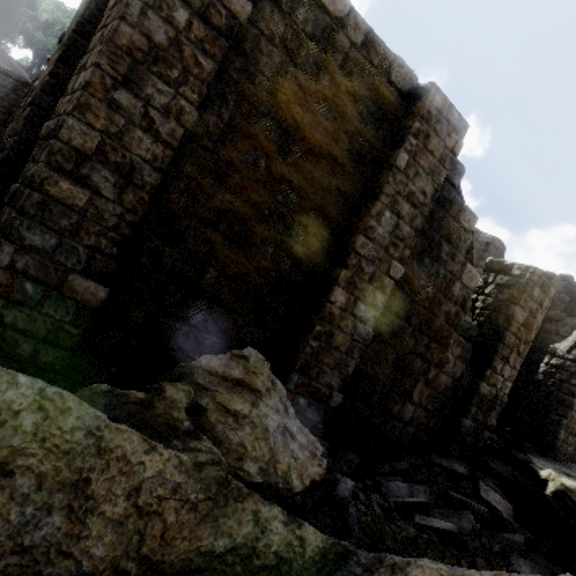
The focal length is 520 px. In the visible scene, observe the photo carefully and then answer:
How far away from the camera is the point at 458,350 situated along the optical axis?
11814 mm

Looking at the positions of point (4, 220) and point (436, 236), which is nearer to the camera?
point (4, 220)

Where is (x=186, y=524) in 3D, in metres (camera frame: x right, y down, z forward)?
(-1.05, 2.48, 5.33)

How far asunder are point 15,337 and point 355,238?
5.40 meters

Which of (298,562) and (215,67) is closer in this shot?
(298,562)

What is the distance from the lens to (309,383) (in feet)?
29.8

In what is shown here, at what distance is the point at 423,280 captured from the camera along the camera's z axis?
10.6 m

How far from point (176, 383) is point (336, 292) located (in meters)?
3.90

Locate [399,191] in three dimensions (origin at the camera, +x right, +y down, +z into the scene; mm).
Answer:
(2011, -1708, 9381)

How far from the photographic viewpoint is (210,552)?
212 inches

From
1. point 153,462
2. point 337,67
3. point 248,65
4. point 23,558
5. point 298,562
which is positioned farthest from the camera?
point 337,67

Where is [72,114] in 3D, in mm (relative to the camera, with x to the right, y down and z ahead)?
(-2554, -2043, 6436)

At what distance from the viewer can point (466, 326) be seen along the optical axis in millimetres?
11737

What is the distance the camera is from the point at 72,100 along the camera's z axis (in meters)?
6.67

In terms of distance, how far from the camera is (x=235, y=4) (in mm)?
7251

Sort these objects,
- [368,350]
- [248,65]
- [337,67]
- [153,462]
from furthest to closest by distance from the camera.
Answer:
[368,350], [337,67], [248,65], [153,462]

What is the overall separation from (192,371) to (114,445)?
128 centimetres

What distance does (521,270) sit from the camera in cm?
1255

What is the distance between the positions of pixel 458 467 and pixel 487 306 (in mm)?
4190

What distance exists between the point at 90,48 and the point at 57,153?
6.18 feet

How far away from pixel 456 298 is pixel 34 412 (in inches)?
354

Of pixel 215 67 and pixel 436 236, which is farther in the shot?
pixel 436 236

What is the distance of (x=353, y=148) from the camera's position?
357 inches
